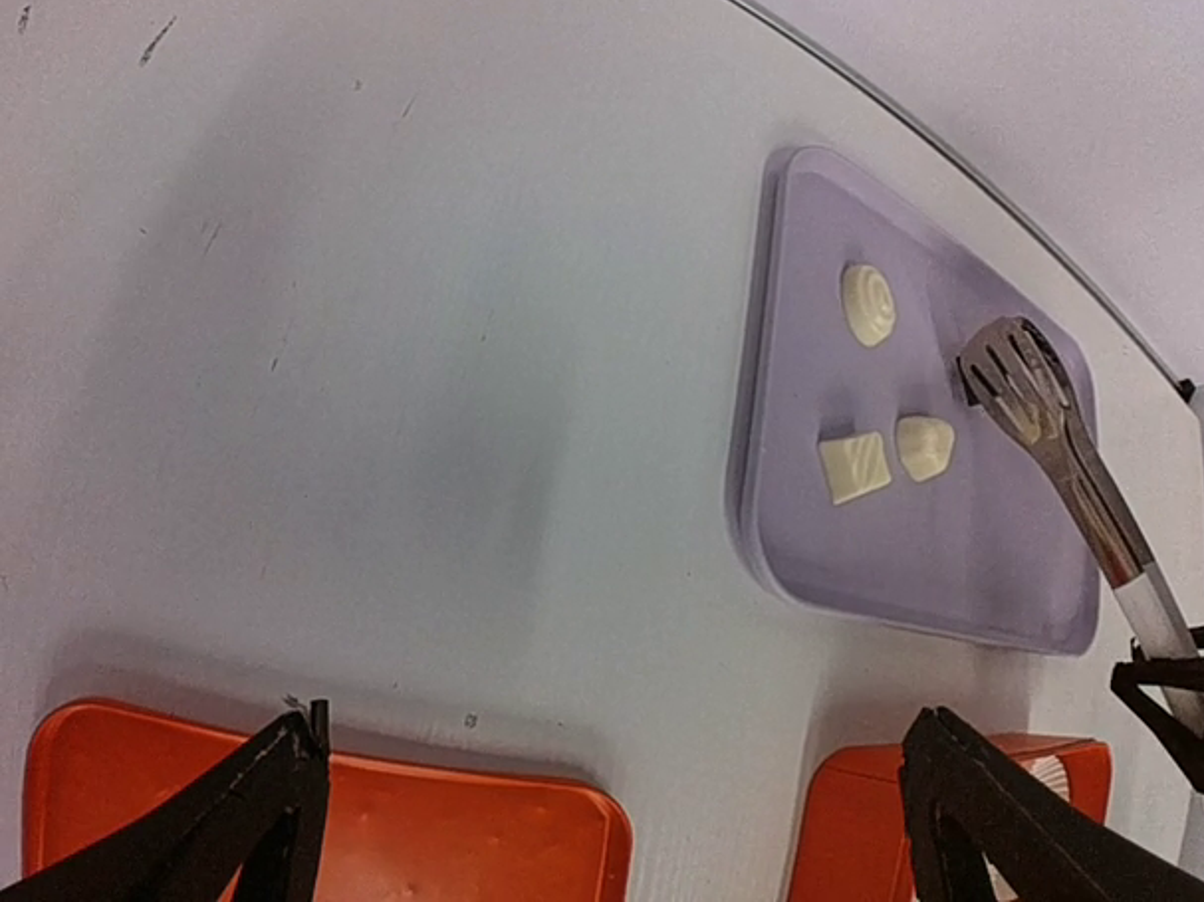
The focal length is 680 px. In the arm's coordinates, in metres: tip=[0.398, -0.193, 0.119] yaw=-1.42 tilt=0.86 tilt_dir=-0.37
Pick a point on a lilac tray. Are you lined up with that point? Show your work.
Lilac tray: pixel (972, 554)
Going straight down, the gripper lands at: (428, 680)
Error right in the picture ~ 0.267 m
Error up in the picture ~ 0.041 m
Picture right, in the arm's axes = (cos(yaw), sin(yaw)) = (cos(-1.42), sin(-1.42)) = (0.150, -0.989)
Picture up, in the arm's axes = (-sin(yaw), cos(yaw)) = (0.989, 0.150)
Move = error right * picture right + error up * picture up = 0.267 * (0.150, -0.989) + 0.041 * (0.989, 0.150) = (0.081, -0.258) m
Goal = tip + move = (0.398, -0.193) + (0.081, -0.258) = (0.479, -0.451) m
Length of the move = sqrt(0.081**2 + (-0.258)**2) = 0.270 m
Lined up (within 0.02 m)? 0.270 >= 0.02, so no
